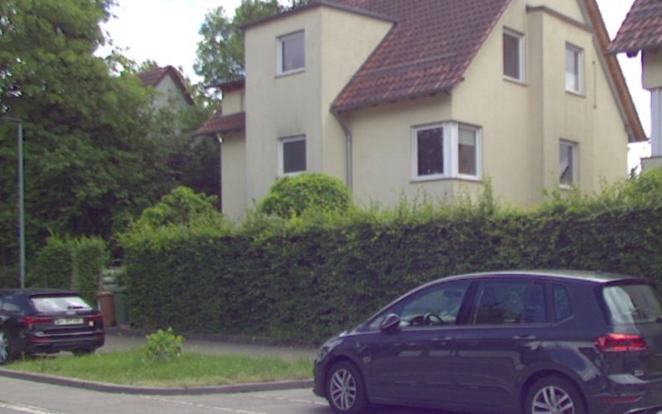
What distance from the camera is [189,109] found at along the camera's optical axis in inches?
1211

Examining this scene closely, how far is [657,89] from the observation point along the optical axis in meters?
17.2

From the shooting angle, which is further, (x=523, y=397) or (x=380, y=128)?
(x=380, y=128)

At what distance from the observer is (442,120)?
69.0ft

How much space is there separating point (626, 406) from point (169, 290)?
15.0 metres

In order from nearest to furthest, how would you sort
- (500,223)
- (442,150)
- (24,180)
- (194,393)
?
(194,393) → (500,223) → (442,150) → (24,180)

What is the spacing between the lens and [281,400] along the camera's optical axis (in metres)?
10.8

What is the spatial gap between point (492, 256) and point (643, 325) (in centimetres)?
672

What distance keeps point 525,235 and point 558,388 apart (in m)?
6.42

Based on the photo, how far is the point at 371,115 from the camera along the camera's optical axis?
22.8 m

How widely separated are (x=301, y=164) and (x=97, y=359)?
31.5ft

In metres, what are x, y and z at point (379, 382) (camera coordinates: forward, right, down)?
(8.83, 0.52, 1.81)

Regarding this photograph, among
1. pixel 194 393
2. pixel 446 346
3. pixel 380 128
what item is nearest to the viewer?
pixel 446 346

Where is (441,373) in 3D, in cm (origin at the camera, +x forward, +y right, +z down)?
(817, 110, 160)

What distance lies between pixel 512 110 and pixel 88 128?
13.6m

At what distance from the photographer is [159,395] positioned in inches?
457

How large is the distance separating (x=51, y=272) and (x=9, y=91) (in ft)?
29.6

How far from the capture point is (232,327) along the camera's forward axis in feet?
61.2

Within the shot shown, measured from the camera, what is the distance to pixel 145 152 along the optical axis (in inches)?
1175

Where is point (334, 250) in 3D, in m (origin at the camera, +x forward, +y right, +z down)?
(16.71, 0.09, 0.83)

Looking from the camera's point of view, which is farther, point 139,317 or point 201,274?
point 139,317

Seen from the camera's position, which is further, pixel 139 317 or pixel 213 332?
pixel 139 317

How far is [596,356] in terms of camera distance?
701cm
